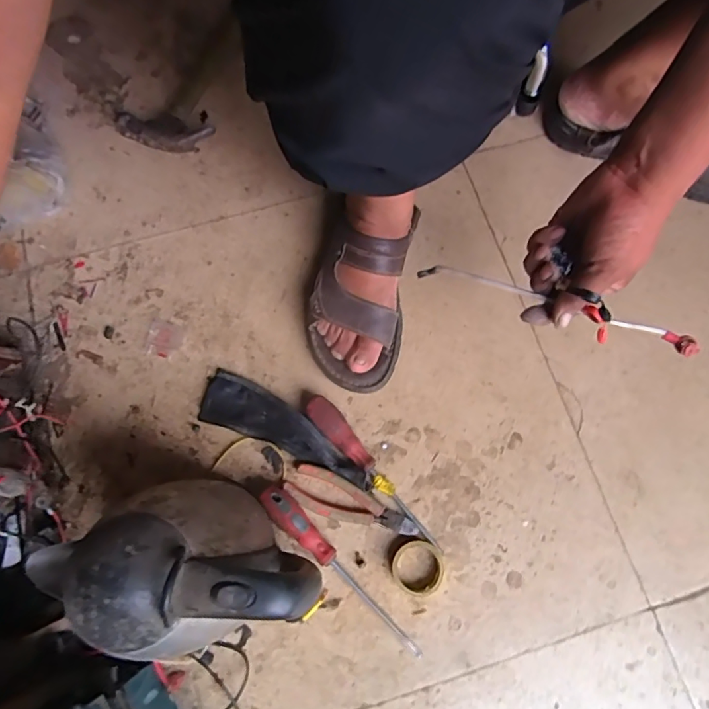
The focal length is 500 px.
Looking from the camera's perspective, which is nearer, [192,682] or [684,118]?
[684,118]

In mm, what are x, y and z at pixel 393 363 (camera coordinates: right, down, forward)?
(46, 11, 601)

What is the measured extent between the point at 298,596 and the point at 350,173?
30.3 cm

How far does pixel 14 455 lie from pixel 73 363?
12.2 centimetres

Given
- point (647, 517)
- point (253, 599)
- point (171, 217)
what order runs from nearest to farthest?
1. point (253, 599)
2. point (647, 517)
3. point (171, 217)

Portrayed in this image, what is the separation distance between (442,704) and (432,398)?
322 millimetres

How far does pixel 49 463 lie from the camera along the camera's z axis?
57.9 centimetres

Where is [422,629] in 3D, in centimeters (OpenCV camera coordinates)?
(7.4, 29.6, 53.9)

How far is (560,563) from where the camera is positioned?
55.3 cm

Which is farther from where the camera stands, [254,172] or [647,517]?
[254,172]

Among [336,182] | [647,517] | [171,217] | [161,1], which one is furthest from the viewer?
[161,1]

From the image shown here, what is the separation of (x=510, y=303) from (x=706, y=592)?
384 mm

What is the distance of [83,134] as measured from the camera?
27.88 inches

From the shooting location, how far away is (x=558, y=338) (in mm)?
625

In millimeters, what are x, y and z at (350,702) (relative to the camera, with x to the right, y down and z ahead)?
(-4, 361, 521)

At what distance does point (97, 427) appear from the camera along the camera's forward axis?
0.593 metres

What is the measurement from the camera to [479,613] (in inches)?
21.35

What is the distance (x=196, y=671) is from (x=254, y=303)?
1.362 feet

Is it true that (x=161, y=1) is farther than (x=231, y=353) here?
Yes

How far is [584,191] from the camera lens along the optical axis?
0.427 meters

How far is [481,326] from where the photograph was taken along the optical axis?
2.068 ft

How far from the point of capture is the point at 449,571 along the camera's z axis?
552 millimetres

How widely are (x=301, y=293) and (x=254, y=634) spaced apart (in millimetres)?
394
